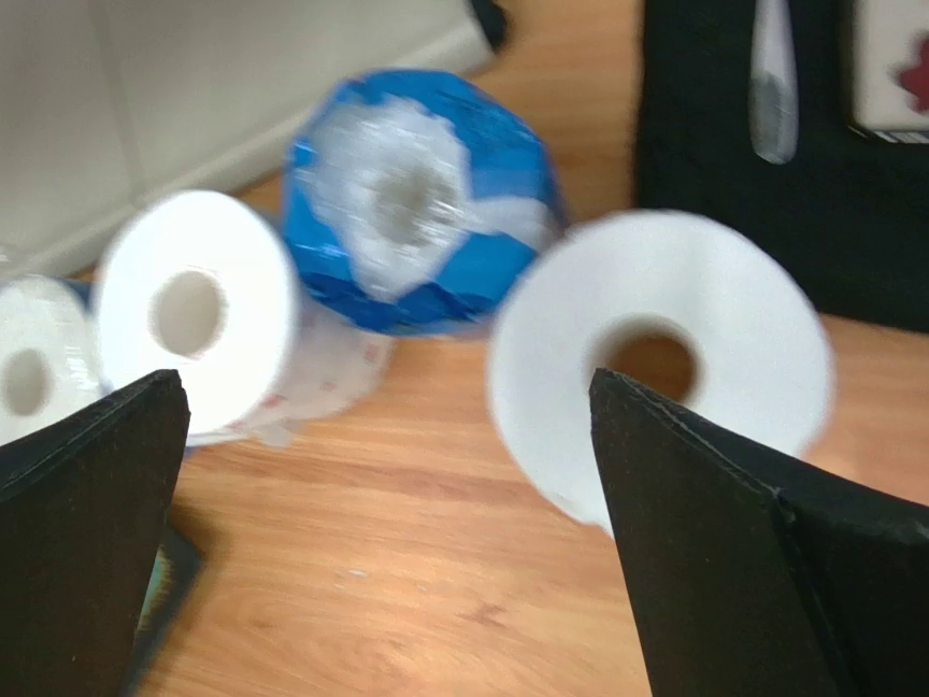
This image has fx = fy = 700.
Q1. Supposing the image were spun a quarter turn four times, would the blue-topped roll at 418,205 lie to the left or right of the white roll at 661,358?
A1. Left

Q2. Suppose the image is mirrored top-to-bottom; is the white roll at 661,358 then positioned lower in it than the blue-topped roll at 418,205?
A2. No

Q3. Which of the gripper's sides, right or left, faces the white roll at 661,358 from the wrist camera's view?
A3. Right

